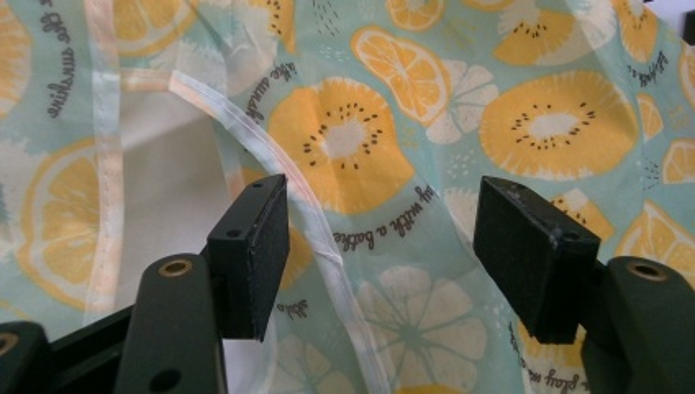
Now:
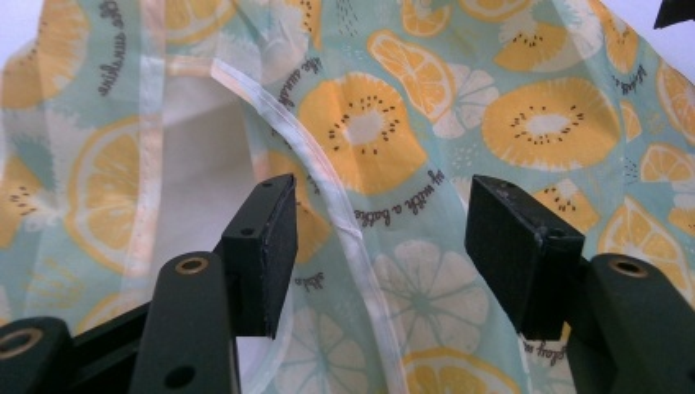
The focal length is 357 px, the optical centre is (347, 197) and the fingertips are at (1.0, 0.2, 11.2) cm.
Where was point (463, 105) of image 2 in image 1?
[459, 106]
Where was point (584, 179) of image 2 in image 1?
[595, 188]
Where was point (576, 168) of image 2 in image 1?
[586, 175]
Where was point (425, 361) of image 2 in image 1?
out of view
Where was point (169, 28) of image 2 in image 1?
[124, 40]
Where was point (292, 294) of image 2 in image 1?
[275, 321]
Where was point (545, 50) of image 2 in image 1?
[549, 40]
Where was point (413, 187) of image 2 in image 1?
[399, 206]
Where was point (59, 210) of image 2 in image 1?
[14, 244]
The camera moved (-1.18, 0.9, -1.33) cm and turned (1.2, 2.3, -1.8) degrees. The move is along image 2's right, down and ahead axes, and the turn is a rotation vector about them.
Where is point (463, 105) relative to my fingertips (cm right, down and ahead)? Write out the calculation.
Match in image 1: (459, 106)
Lens distortion: small
Corrected for the turn = (459, 106) rotated by (-1.2, -2.3, 1.8) degrees = (446, 118)
Parallax in x = 446 − 463 = -17 px
Pixels from centre = 446 − 347 = 99 px
Depth = (focal length × move right − pixels from centre × move ahead) ÷ parallax = (357 × (-1.18) − 99 × (-1.33)) ÷ (-17) = (-421.26 − (-131.67)) ÷ (-17) = -289.59 ÷ (-17) = 17.0 cm
Right of the camera = (x − centre x) × depth ÷ focal length = (463 − 347) × 17.0 ÷ 357 = 5.5 cm
Down from the camera = (y − centre y) × depth ÷ focal length = (105 − 197) × 17.0 ÷ 357 = -4.4 cm
Offset = (right, down, depth) − fingertips = (5.5, -4.4, 17.0) − (1.0, 0.2, 11.2) = (4.5, -4.6, 5.8) cm
Between the fingers? no
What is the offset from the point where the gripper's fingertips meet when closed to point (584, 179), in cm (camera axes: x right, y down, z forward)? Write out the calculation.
Match in image 1: (595, 188)
Lens distortion: small
Corrected for the turn = (595, 188) rotated by (-1.2, -2.3, 1.8) degrees = (574, 203)
Parallax in y = 203 − 179 = 24 px
Pixels from centre = 203 − 197 = 6 px
Depth = (focal length × move down − pixels from centre × move ahead) ÷ parallax = (357 × 0.9 − 6 × (-1.33)) ÷ 24 = (321.3 − (-7.98)) ÷ 24 = 329.28 ÷ 24 = 13.7 cm
Right of the camera = (x − centre x) × depth ÷ focal length = (584 − 347) × 13.7 ÷ 357 = 9.1 cm
Down from the camera = (y − centre y) × depth ÷ focal length = (179 − 197) × 13.7 ÷ 357 = -0.7 cm
Offset = (right, down, depth) − fingertips = (9.1, -0.7, 13.7) − (1.0, 0.2, 11.2) = (8.1, -0.9, 2.5) cm
Between the fingers? no
